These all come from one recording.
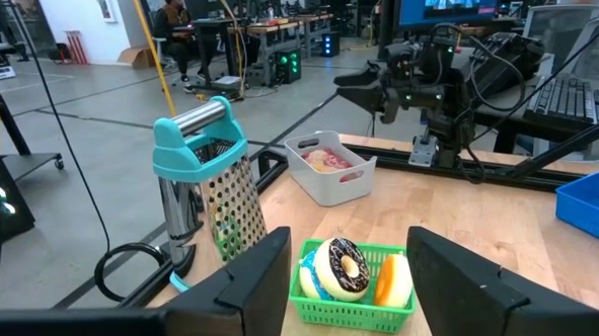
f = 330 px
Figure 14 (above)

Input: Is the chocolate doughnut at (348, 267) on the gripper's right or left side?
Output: Right.
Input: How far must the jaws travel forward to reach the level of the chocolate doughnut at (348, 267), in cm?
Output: 25.7 centimeters.
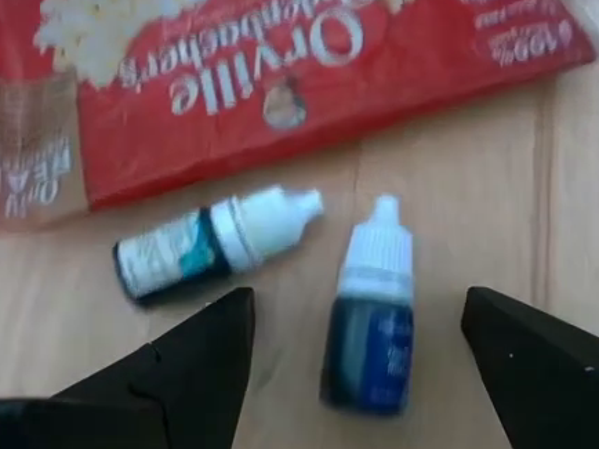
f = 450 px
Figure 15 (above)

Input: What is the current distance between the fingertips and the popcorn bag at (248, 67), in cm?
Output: 6.3 centimeters.
